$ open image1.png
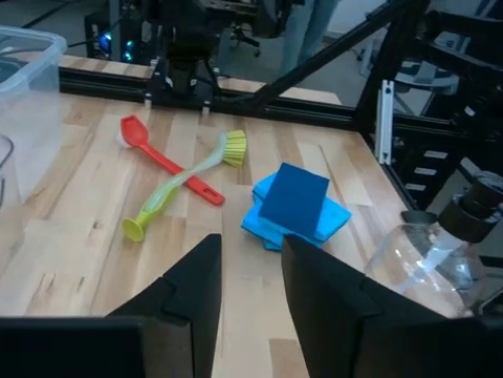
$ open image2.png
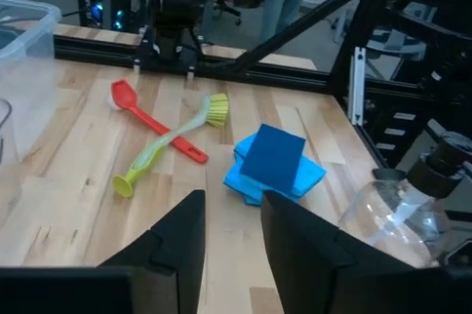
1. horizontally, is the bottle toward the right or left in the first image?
right
